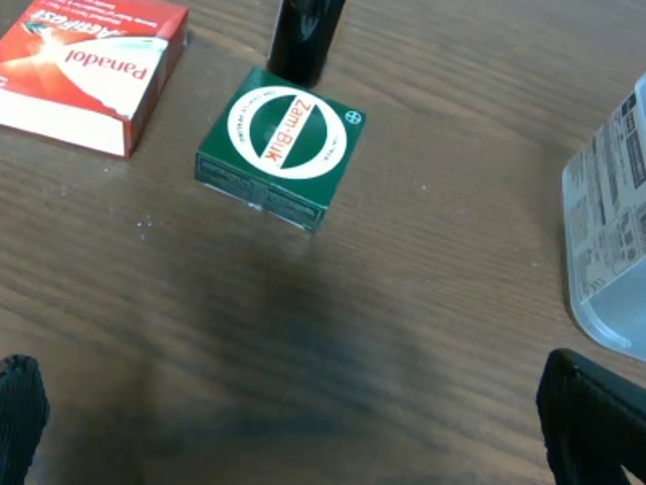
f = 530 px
To move the red Panadol box near column 73, row 73 toward the frame edge it is already nearest, should the wrist yaw left or right? right
With the camera held level facing north, which way from centre lies the red Panadol box near column 73, row 73, east or west? west
